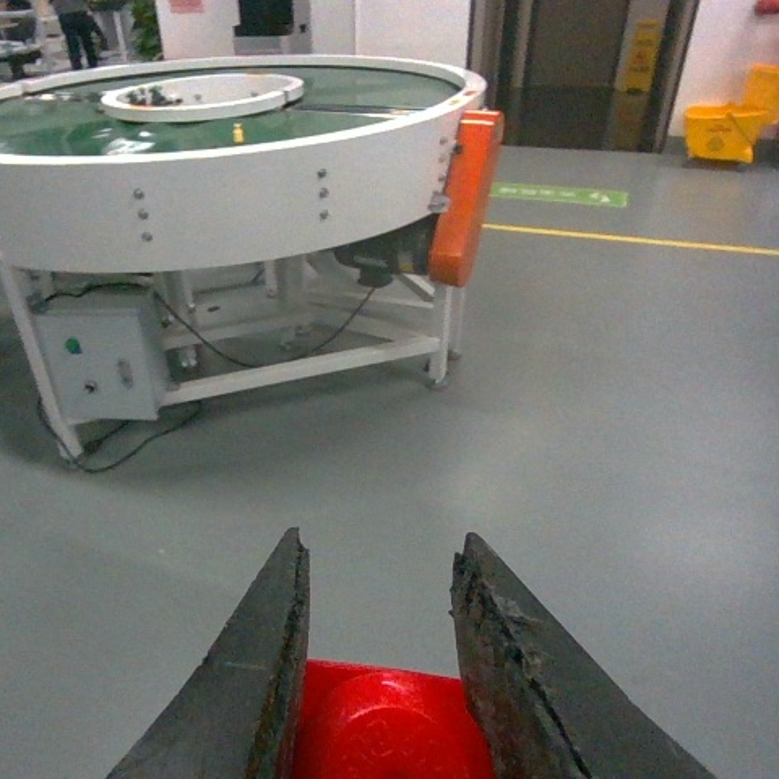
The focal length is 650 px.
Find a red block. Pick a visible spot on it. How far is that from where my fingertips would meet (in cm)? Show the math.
Where the fingertips would meet: pixel (376, 553), depth ~ 10.1 cm
Red block: pixel (383, 727), depth ~ 8.1 cm
Ahead = object depth - fingertip depth = 8.1 - 10.1 = -2.0 cm
Right of the fingertips ~ -0.1 cm
Down from the fingertips ~ 1.7 cm
Straight-line distance = sqrt(ahead**2 + right**2 + down**2) = sqrt((-2.0)**2 + (-0.1)**2 + 1.7**2) = 2.6 cm
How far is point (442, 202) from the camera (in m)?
1.65
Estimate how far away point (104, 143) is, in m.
1.59
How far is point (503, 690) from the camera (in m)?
0.07
